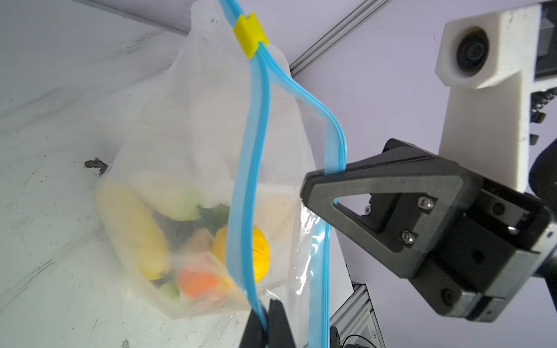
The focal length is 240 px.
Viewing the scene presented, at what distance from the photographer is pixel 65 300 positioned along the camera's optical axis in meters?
0.287

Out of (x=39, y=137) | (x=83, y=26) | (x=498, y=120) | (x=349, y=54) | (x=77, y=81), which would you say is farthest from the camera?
(x=349, y=54)

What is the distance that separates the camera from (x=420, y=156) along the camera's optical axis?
0.149 m

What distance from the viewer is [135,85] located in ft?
1.405

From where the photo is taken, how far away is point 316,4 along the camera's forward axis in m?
0.633

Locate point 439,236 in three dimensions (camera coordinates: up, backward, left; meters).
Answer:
(-0.033, -0.138, -0.090)

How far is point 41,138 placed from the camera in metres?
0.314

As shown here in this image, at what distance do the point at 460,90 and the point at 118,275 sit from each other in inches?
16.77

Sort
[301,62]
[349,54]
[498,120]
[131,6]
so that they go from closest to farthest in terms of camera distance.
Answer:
1. [498,120]
2. [131,6]
3. [349,54]
4. [301,62]

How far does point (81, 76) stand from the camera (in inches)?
14.56

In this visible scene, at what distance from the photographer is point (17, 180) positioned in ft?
0.941

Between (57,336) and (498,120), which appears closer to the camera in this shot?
(498,120)

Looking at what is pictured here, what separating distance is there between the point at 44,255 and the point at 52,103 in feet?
0.651

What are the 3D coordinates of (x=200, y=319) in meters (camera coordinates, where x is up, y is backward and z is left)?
(-0.230, -0.395, 0.132)

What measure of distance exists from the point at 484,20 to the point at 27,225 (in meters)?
0.455

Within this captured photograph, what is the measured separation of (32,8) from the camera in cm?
34.9

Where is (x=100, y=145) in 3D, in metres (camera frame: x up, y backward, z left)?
(0.040, -0.362, 0.277)

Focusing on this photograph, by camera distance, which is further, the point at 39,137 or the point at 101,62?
the point at 101,62

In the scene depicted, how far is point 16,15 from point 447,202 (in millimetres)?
555

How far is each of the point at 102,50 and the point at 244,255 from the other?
1.593ft

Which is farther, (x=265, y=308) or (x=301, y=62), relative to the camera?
(x=301, y=62)

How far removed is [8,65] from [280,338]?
47.4 cm

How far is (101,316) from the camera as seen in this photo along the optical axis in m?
0.307
